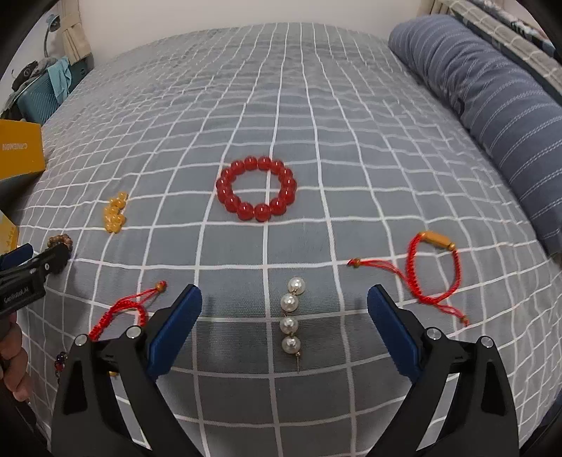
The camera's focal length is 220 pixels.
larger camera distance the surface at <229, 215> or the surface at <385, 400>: The surface at <229, 215>
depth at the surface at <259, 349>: 11.9 cm
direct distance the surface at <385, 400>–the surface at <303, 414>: 5.6 cm
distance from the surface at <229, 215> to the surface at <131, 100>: 46.3 cm
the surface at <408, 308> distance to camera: 13.4 cm
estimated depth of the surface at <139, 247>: 14.9 cm
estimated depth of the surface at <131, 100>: 34.0 cm
